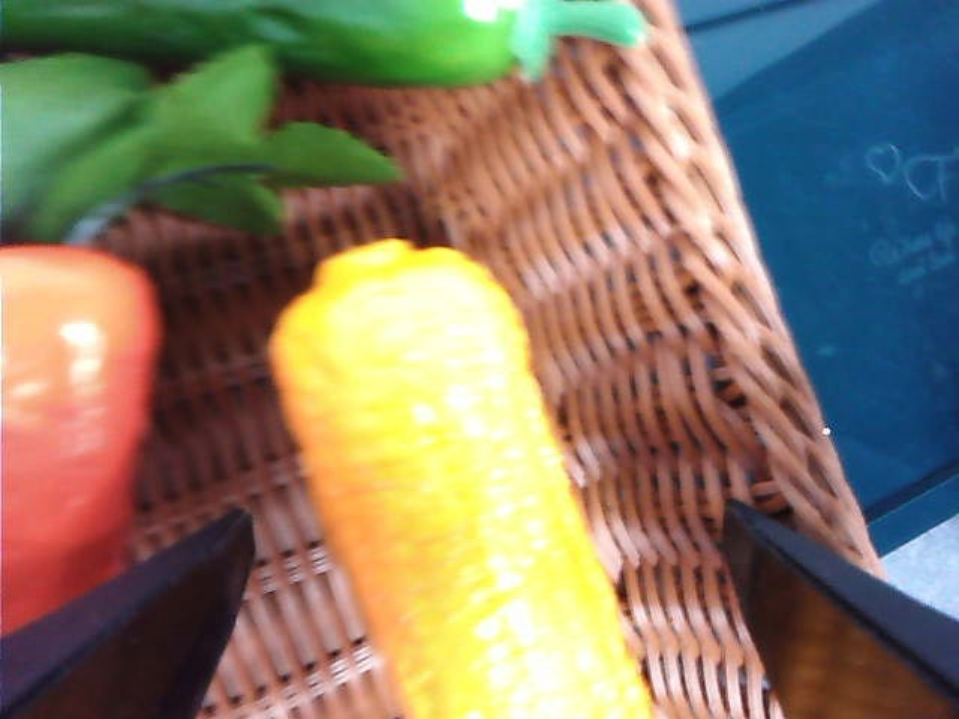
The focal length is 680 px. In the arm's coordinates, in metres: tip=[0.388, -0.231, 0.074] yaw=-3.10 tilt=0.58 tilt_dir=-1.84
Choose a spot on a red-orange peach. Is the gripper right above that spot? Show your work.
Red-orange peach: pixel (68, 420)
Spot straight below the gripper: (496, 523)
Error right in the image ≈ -0.071 m
Error up in the image ≈ 0.018 m
Image right, in the arm's axes = (cos(yaw), sin(yaw)) = (cos(-3.10), sin(-3.10)) = (-0.999, -0.042)
Image up, in the arm's axes = (-sin(yaw), cos(yaw)) = (0.042, -0.999)
Move = error right × image right + error up × image up = -0.071 × (-0.999, -0.042) + 0.018 × (0.042, -0.999) = (0.072, -0.015) m
New position = tip + move = (0.388, -0.231) + (0.072, -0.015) = (0.460, -0.246) m
Distance to move = √(0.072² + (-0.015)²) = 0.074 m
Lined up (within 0.02 m)? 0.074 ≥ 0.02, so no
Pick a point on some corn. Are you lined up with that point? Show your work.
Corn: pixel (450, 495)
Spot straight below the gripper: (496, 523)
Error right in the image ≈ -0.010 m
Error up in the image ≈ 0.005 m
Image right, in the arm's axes = (cos(yaw), sin(yaw)) = (cos(-3.10), sin(-3.10)) = (-0.999, -0.042)
Image up, in the arm's axes = (-sin(yaw), cos(yaw)) = (0.042, -0.999)
Move = error right × image right + error up × image up = -0.010 × (-0.999, -0.042) + 0.005 × (0.042, -0.999) = (0.010, -0.005) m
New position = tip + move = (0.388, -0.231) + (0.010, -0.005) = (0.398, -0.236) m
Distance to move = √(0.010² + (-0.005)²) = 0.011 m
Lined up (within 0.02 m)? 0.011 < 0.02, so yes
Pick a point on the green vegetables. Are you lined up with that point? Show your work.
Green vegetables: pixel (227, 167)
Spot straight below the gripper: (496, 523)
Error right in the image ≈ -0.050 m
Error up in the image ≈ 0.066 m
Image right, in the arm's axes = (cos(yaw), sin(yaw)) = (cos(-3.10), sin(-3.10)) = (-0.999, -0.042)
Image up, in the arm's axes = (-sin(yaw), cos(yaw)) = (0.042, -0.999)
Move = error right × image right + error up × image up = -0.050 × (-0.999, -0.042) + 0.066 × (0.042, -0.999) = (0.053, -0.064) m
New position = tip + move = (0.388, -0.231) + (0.053, -0.064) = (0.441, -0.295) m
Distance to move = √(0.053² + (-0.064)²) = 0.083 m
Lined up (within 0.02 m)? 0.083 ≥ 0.02, so no
